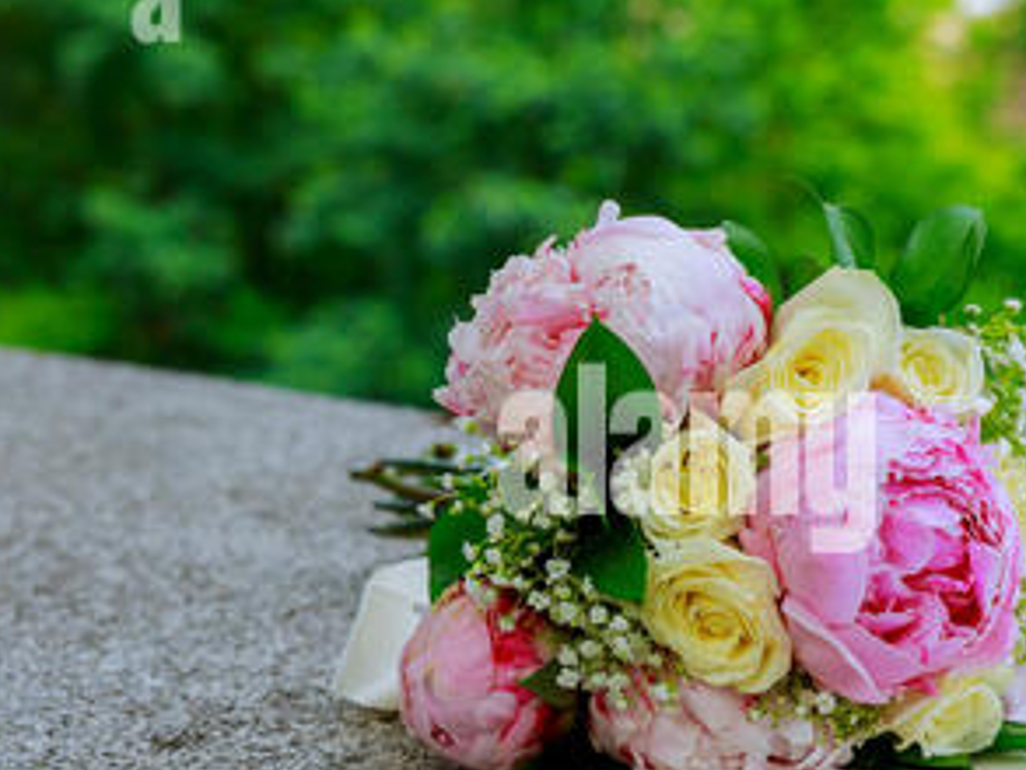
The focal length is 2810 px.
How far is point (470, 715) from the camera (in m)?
1.001
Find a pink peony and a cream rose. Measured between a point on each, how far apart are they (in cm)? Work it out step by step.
Pink peony: at (618, 292), depth ~ 96.5 cm
Cream rose: at (817, 355), depth ~ 98.6 cm
Gap in the image plane ~ 7.3 cm
Depth gap = 98.6 - 96.5 = 2.1 cm
Total distance = sqrt(gap in the image plane**2 + depth gap**2) = sqrt(7.3**2 + 2.1**2) = 7.6 cm
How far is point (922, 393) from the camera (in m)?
1.003
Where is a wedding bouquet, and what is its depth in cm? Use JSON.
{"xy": [744, 533], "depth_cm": 96.9}
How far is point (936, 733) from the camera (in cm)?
100.4
